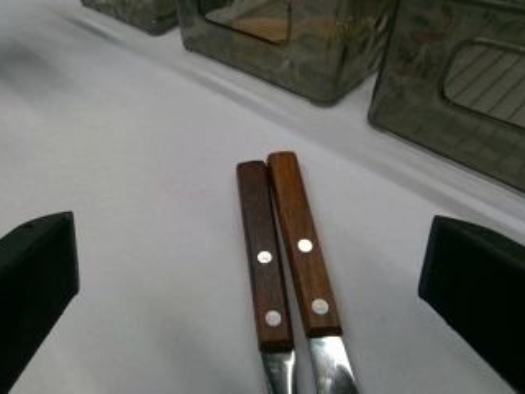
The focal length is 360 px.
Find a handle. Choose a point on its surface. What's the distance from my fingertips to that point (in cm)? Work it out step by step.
Where the fingertips would meet: pixel (239, 217), depth ≈ 11.2 cm
Handle: pixel (273, 319), depth ≈ 13.0 cm
Forward = object depth − fingertip depth = 13.0 − 11.2 = 1.8 cm
Right of the fingertips ≈ 1.4 cm
Down from the fingertips ≈ 3.8 cm
Distance = √(forward² + right² + down²) = √(1.8² + 1.4² + 3.8²) = 4.4 cm
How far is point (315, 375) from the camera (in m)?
0.12
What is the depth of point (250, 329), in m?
0.14
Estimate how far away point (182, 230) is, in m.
0.17
